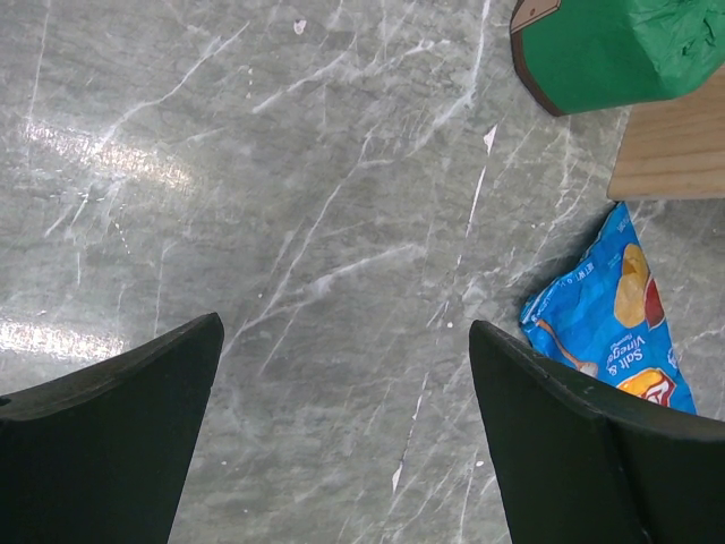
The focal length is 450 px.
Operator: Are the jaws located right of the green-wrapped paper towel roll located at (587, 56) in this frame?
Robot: No.
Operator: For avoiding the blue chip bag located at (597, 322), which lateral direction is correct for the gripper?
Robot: left
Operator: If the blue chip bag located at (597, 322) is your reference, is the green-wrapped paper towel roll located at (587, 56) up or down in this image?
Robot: up
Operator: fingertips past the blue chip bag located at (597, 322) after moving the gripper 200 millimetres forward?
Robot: Yes.
